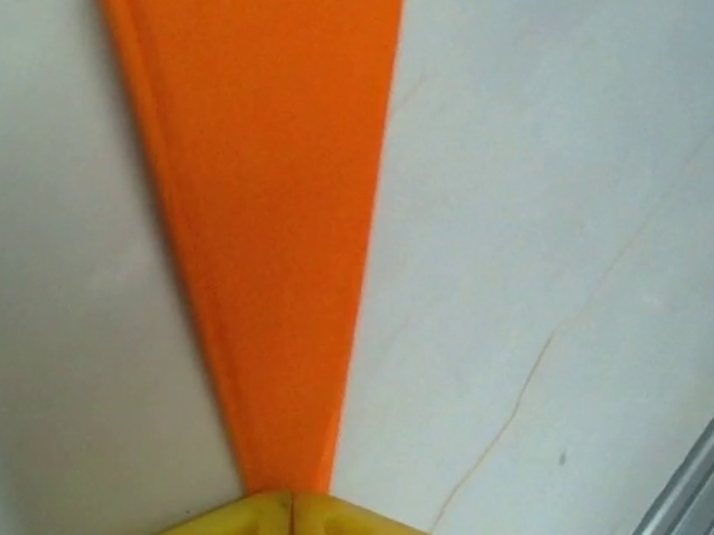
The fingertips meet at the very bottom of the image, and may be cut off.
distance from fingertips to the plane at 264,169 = 5.0 centimeters
